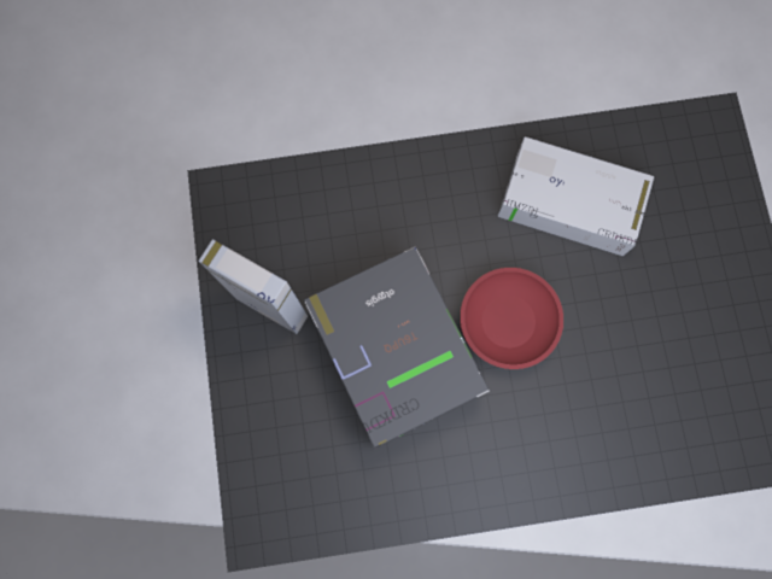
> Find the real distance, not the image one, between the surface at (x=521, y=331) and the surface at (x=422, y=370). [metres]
about 0.136 meters
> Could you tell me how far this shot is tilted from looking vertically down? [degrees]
about 12 degrees
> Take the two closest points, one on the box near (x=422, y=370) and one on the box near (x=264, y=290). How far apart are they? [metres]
about 0.005 meters
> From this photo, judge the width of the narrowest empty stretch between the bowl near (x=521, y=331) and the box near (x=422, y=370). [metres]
about 0.009 meters
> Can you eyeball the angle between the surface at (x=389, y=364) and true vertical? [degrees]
about 90 degrees
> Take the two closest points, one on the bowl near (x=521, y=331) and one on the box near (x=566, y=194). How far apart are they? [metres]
about 0.058 meters
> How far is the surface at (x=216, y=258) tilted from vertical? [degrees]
about 90 degrees
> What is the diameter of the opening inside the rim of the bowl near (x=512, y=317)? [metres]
about 0.099 meters
